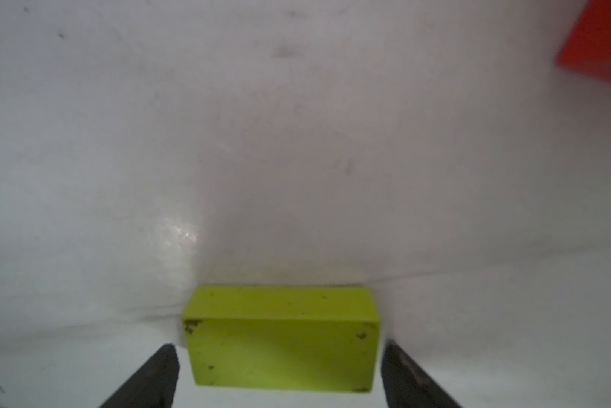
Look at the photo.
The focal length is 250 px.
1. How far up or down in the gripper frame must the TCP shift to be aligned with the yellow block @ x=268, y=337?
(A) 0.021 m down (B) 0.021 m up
(B) 0.021 m up
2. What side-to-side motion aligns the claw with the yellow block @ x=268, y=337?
0.002 m to the left
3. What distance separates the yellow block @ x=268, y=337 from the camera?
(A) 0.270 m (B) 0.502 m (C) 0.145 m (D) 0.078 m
(D) 0.078 m
